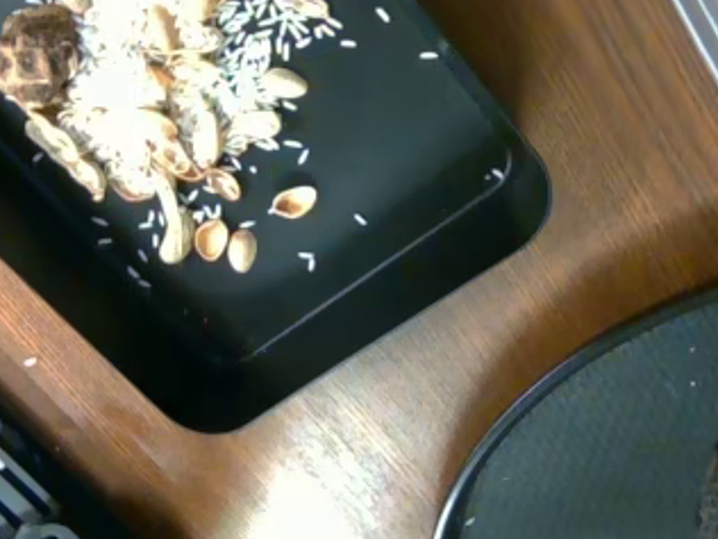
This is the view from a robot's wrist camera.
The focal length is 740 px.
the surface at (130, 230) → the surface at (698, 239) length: 239 mm
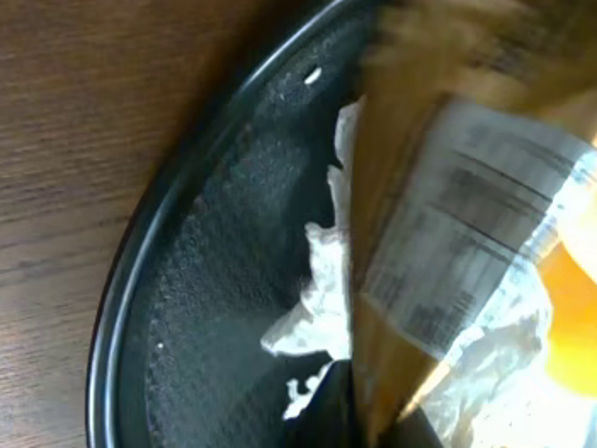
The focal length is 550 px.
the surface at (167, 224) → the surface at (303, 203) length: 44 mm
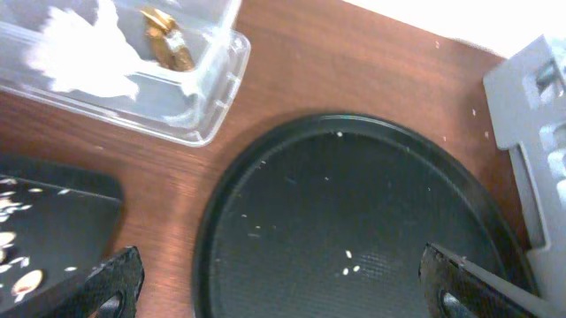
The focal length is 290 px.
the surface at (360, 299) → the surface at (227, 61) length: 321 mm
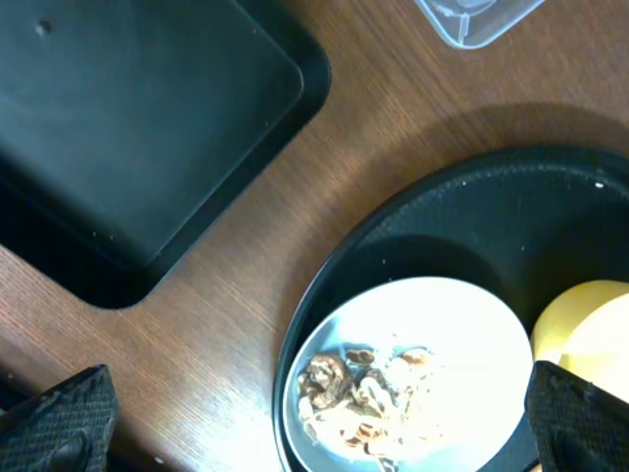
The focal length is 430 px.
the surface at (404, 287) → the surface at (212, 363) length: 143 mm
